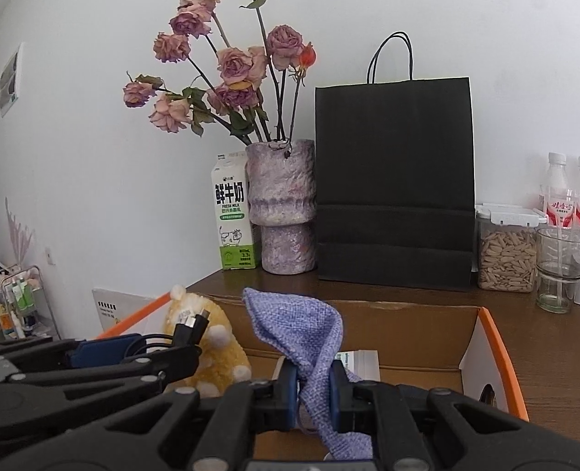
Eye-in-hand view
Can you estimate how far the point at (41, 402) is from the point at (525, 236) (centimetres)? distance from the point at (525, 236) to the point at (41, 402) is roughly 55.7 cm
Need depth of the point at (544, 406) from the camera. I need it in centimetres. The depth of the point at (544, 406) is 20.7 cm.
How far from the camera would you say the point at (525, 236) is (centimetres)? The point at (525, 236) has a depth from the camera of 42.4 cm.
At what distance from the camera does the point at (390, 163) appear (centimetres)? The photo places the point at (390, 163) at a depth of 50.2 cm.
